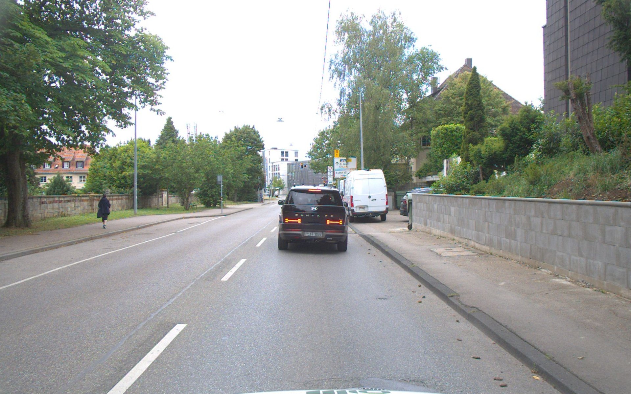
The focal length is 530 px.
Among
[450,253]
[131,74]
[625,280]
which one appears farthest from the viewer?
[131,74]

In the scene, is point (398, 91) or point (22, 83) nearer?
point (22, 83)

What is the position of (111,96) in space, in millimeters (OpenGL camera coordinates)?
(-9960, 4411, -25298)

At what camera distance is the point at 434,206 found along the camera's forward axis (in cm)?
1748

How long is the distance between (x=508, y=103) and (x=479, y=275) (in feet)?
123

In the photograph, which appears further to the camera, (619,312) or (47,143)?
(47,143)

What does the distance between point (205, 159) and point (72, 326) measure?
136 ft

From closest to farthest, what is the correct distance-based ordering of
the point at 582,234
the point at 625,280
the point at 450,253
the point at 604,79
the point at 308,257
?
the point at 625,280 → the point at 582,234 → the point at 450,253 → the point at 308,257 → the point at 604,79

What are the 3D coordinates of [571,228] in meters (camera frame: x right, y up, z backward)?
(4.00, -0.53, -8.46)

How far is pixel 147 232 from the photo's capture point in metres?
23.4

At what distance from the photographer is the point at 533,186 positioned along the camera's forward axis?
44.0 ft

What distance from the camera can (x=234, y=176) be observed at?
192 feet

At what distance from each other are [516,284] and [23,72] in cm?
1776

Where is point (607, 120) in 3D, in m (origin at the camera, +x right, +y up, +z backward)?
(7.36, 1.78, -13.61)

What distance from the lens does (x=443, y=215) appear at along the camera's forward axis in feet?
53.5

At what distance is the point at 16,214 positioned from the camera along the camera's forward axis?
23533 mm

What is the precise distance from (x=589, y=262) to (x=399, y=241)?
785 cm

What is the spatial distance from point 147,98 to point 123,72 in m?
1.87

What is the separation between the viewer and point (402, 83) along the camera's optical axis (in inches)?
1608

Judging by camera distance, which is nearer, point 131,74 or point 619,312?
point 619,312

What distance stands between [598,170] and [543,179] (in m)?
1.46

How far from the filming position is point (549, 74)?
21.7 meters

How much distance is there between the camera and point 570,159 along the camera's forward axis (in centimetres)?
1447
